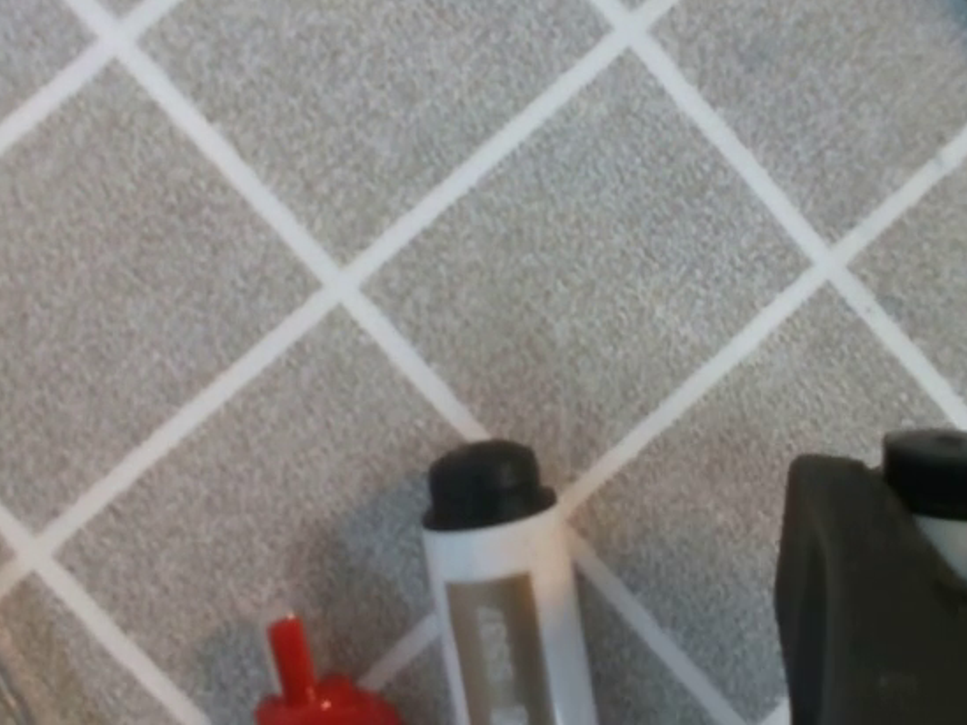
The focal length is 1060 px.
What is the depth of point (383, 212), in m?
0.13
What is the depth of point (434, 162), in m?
0.13
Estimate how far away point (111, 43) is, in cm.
12.8
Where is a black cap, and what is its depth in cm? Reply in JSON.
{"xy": [487, 486], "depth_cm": 11.9}
